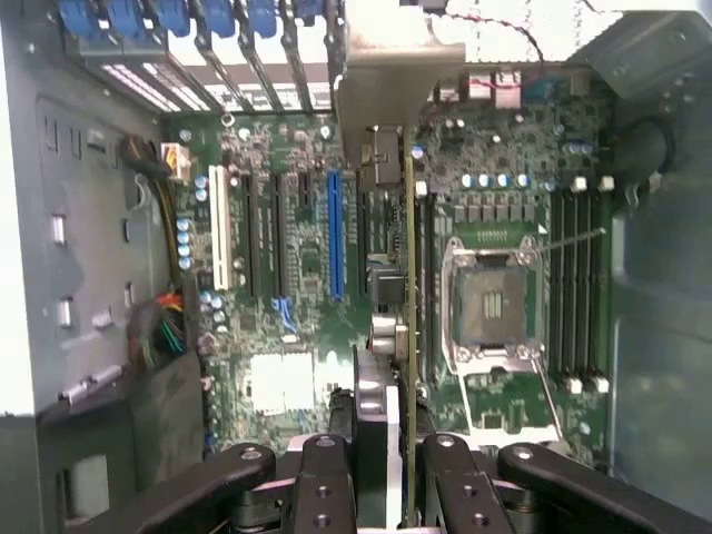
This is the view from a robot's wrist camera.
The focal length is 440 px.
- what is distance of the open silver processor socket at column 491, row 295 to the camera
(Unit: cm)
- Roughly 32.6 centimetres.
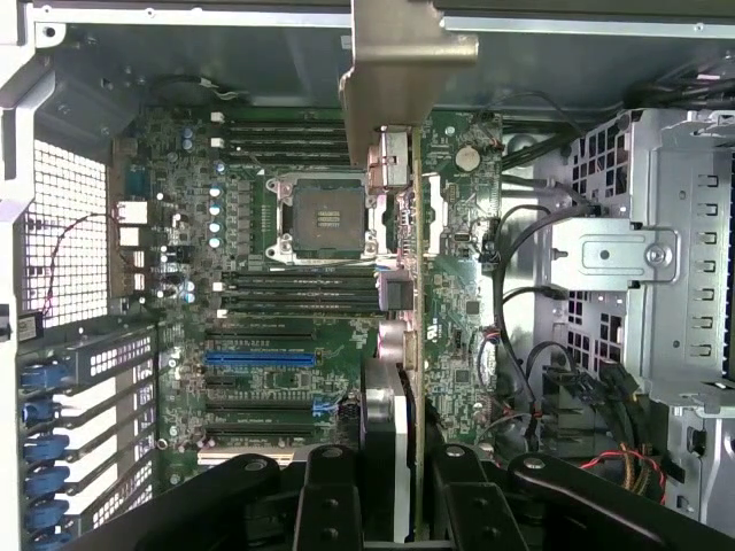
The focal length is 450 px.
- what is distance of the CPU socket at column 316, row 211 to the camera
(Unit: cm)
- Roughly 37.0 centimetres.
